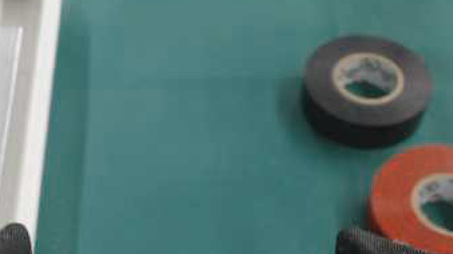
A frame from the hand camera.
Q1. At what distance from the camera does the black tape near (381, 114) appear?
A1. I'd say 16.9 in.

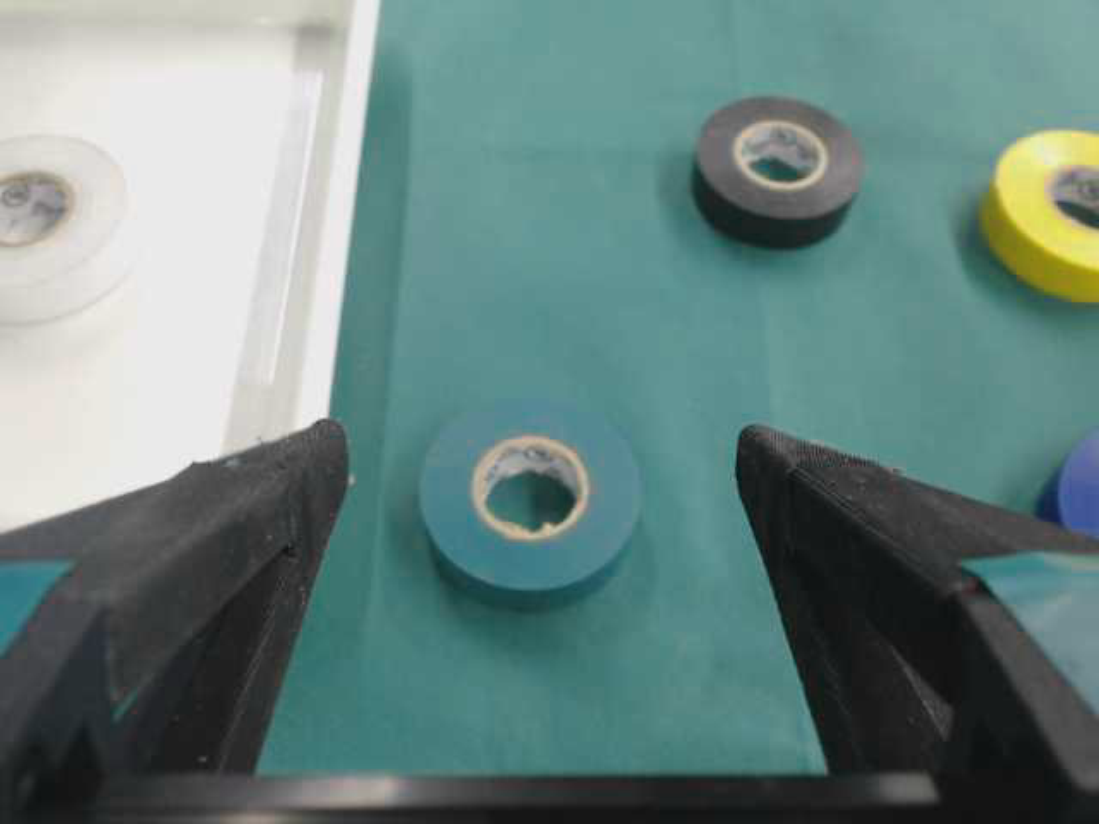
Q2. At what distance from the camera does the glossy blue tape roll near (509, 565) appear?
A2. I'd say 13.5 in.

